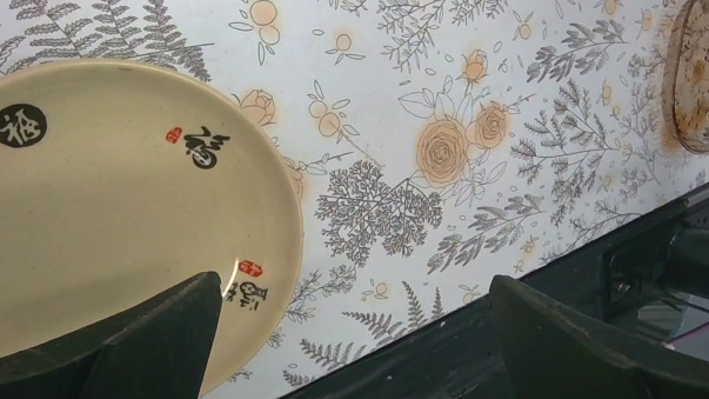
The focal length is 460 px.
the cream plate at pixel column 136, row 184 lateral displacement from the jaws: left: 9.5 centimeters
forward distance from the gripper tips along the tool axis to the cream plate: 6.0 centimeters
